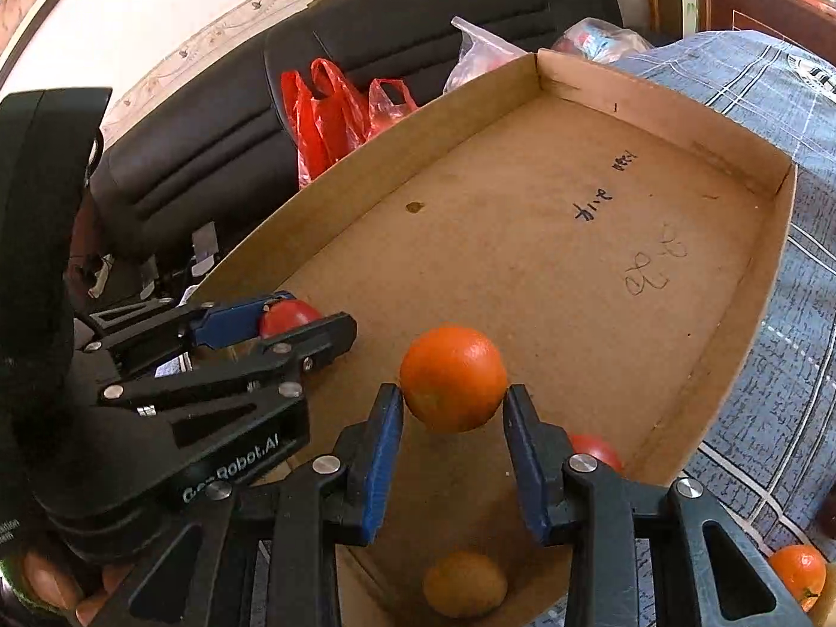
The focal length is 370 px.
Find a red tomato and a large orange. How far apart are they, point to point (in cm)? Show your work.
Red tomato: at (290, 312), depth ≈ 14.9 cm
Large orange: at (454, 380), depth ≈ 10.9 cm
Gap across the image ≈ 7.2 cm
Depth gap = 14.9 - 10.9 = 4.0 cm
Total distance = sqrt(gap across the image^2 + depth gap^2) = sqrt(7.2^2 + 4.0^2) = 8.2 cm
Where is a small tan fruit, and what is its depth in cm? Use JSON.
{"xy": [463, 585], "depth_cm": 9.0}
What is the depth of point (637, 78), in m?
0.189
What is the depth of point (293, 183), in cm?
91.7
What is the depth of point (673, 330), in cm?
13.7
